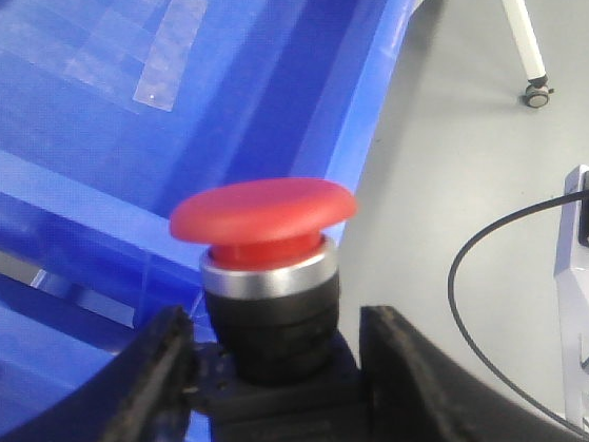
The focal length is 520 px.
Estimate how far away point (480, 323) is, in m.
1.112
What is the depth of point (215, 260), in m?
0.114
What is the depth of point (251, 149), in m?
0.404
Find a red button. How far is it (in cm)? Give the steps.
Location: (263, 224)
Edge pixels: (175, 237), (354, 211)
Size in the image = √((354 − 175)² + (237 − 211)²) = 181 px
Actual size ≈ 3.9 cm
Depth = focal length × actual size / size in the image = 520 × 3.9 / 181 = 11.2 cm
